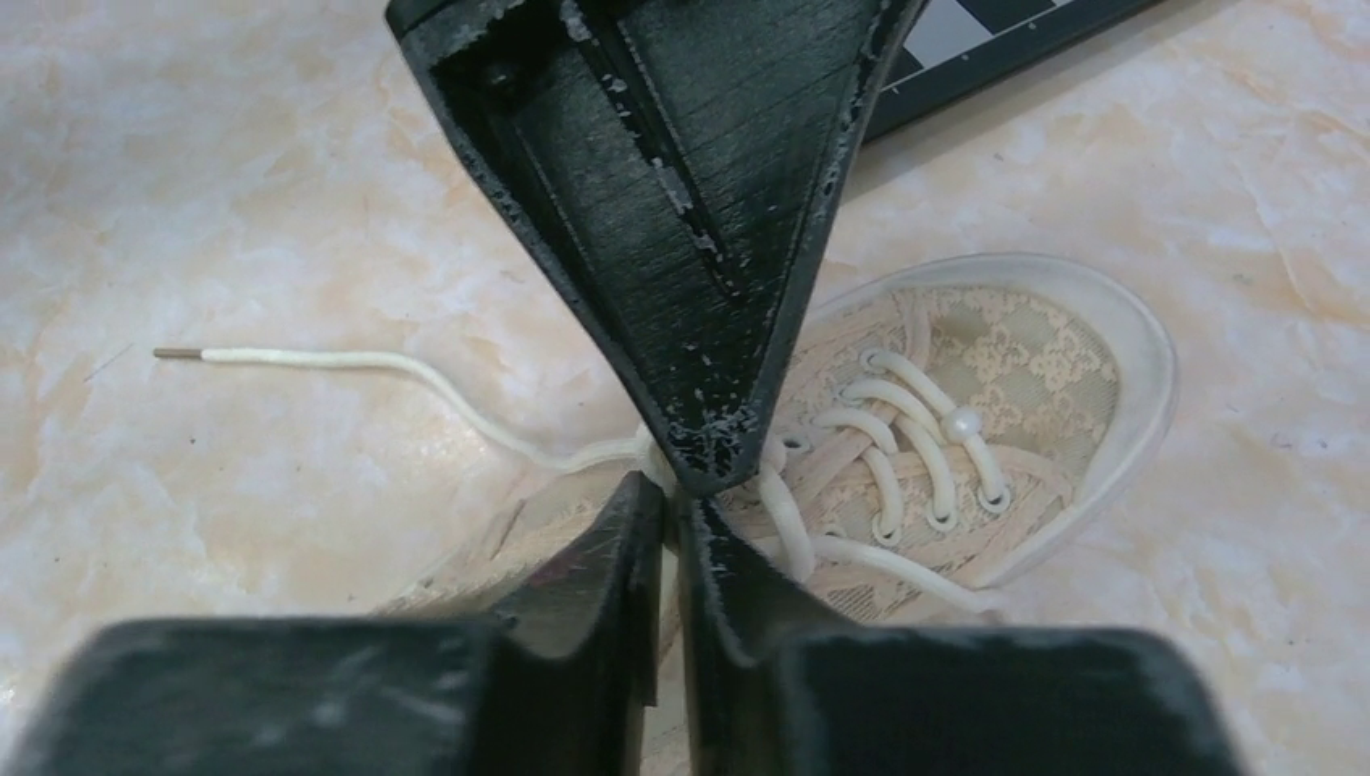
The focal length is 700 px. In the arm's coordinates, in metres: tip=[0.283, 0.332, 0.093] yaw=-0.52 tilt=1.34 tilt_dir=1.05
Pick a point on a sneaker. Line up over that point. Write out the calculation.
Sneaker: at (1034, 379)
Where the gripper would land: (666, 489)
Gap right in the picture ~ 0.103 m
Gap up in the picture ~ 0.044 m
Picture right, in the arm's axes = (cos(yaw), sin(yaw)) = (cos(-0.52), sin(-0.52)) = (0.868, -0.497)
Picture up, in the arm's axes = (-sin(yaw), cos(yaw)) = (0.497, 0.868)
Move = gap right * picture right + gap up * picture up = 0.103 * (0.868, -0.497) + 0.044 * (0.497, 0.868) = (0.111, -0.013) m
Goal = tip + move = (0.283, 0.332) + (0.111, -0.013) = (0.394, 0.319) m
Length of the move = sqrt(0.111**2 + (-0.013)**2) = 0.112 m
Lined up to begin with (within 0.02 m)? 0.112 >= 0.02, so no
